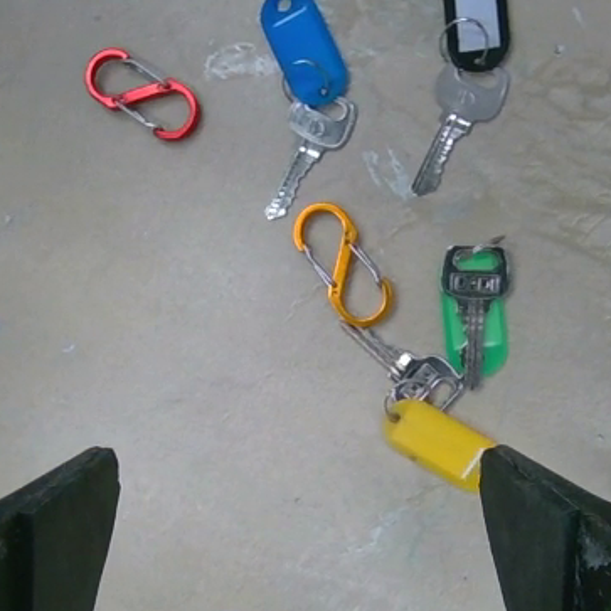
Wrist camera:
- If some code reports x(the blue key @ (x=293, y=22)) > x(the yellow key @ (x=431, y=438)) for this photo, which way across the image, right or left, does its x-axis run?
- left
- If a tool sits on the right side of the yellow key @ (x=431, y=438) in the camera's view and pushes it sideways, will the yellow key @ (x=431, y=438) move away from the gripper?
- no
